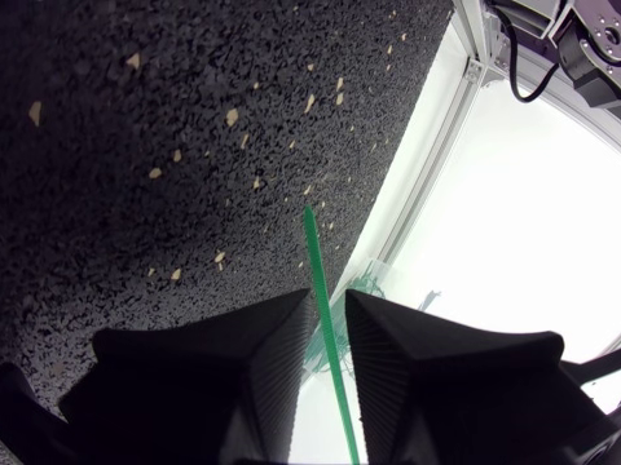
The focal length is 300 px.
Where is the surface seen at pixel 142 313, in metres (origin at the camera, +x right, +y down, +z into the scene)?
(-0.059, 0.029, 0.089)

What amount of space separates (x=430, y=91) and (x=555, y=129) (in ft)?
1.221

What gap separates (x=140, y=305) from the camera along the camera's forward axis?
8.6 cm

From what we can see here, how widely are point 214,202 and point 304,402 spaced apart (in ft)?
2.069

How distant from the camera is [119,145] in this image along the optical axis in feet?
0.176

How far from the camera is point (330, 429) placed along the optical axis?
21.40 inches

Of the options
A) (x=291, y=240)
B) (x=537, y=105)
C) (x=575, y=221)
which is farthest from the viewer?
(x=575, y=221)

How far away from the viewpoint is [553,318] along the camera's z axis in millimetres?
560

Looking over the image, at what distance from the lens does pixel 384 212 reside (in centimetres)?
46.6

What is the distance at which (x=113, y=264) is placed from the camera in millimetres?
68

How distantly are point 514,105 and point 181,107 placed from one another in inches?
24.65

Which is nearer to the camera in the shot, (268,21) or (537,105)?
(268,21)

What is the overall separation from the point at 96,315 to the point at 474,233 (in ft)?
2.284

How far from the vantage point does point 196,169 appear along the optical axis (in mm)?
79

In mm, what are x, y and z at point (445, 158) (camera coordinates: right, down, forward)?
(278, -153, 549)

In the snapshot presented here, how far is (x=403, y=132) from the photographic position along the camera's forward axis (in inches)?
9.49

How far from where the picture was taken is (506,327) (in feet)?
2.132

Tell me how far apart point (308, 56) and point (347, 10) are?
0.026 metres

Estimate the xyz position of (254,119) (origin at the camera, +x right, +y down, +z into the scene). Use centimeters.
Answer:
(-1.8, -3.5, 8.6)

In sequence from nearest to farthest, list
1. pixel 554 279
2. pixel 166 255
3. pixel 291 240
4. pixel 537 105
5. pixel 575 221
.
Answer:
pixel 166 255
pixel 291 240
pixel 537 105
pixel 575 221
pixel 554 279

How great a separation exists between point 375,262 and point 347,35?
1.728 feet

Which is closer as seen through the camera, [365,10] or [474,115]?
[365,10]

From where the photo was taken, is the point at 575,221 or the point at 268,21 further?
the point at 575,221
